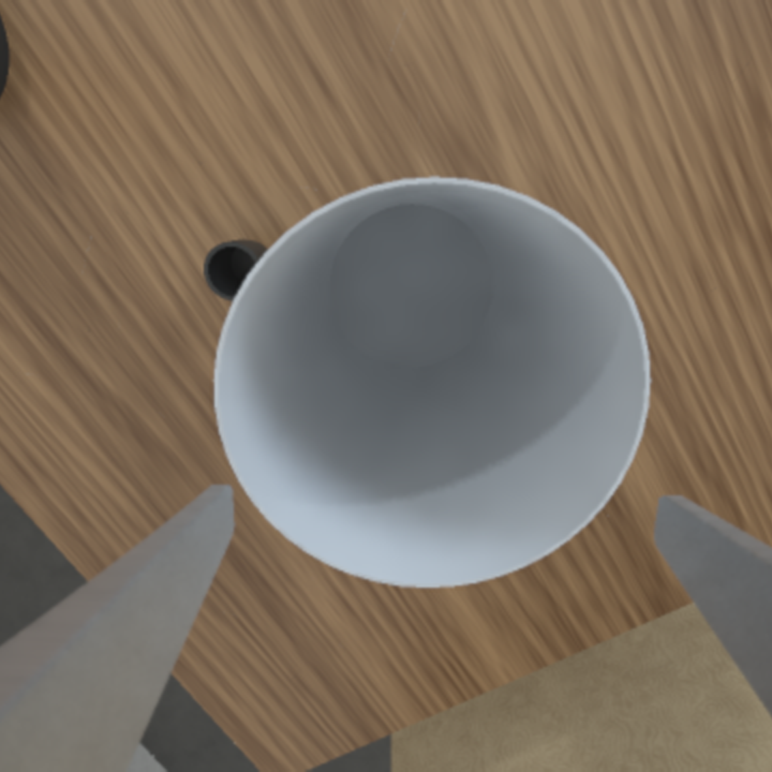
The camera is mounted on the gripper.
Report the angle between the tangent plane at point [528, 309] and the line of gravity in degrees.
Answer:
3
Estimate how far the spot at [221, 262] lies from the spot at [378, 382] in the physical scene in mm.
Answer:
113
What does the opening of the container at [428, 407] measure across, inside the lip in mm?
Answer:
111
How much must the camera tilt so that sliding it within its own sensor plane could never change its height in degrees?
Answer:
19
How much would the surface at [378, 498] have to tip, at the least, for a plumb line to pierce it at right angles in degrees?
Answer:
90
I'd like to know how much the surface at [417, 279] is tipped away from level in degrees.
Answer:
0
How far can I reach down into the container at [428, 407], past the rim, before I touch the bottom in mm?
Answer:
196
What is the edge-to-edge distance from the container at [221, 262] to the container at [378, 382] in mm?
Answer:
29
